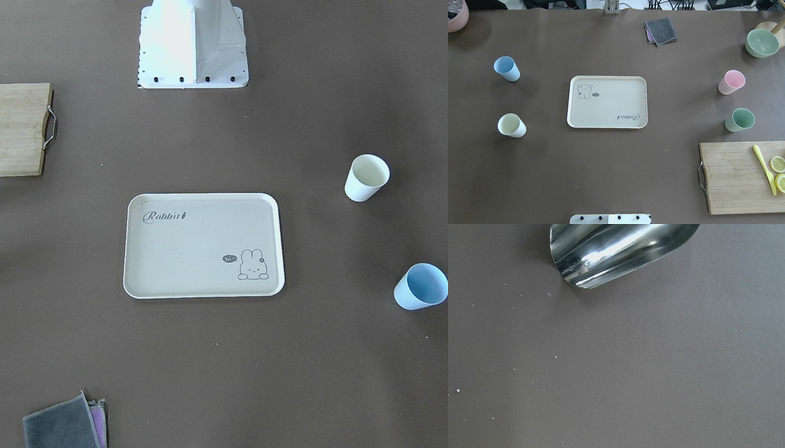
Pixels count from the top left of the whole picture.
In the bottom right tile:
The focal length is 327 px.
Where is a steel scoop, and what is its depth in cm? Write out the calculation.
Position in the image: (628, 237)
Opposite edges: (549, 245), (681, 245)
Size in pixels = 681 − 549 = 132 px
True size ≈ 12.2 cm
Distance = focal length × true size / size in pixels = 327 × 12.2 / 132 = 30.2 cm
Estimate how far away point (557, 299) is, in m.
0.330
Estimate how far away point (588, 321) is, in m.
0.332
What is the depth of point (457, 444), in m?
0.335
